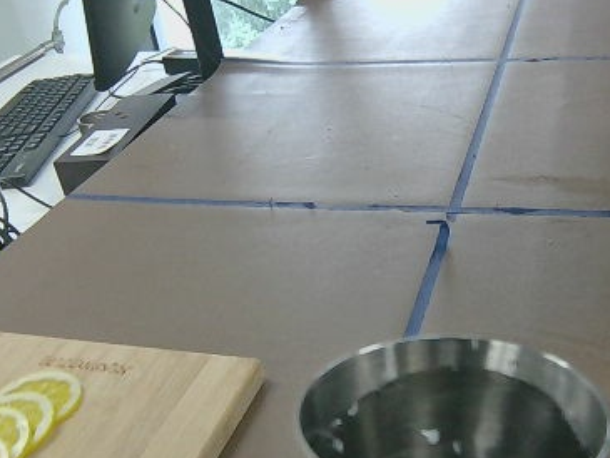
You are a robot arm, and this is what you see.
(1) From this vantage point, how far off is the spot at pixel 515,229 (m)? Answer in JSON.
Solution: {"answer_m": 0.635}
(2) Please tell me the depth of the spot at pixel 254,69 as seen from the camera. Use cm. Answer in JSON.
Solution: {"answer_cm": 110.1}
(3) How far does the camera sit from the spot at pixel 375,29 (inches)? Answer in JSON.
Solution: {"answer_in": 47.0}
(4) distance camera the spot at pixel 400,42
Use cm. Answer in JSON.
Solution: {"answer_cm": 111.8}
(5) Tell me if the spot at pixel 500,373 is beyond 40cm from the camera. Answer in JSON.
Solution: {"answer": false}
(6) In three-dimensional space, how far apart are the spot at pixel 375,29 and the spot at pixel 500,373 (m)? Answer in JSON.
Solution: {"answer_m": 1.070}
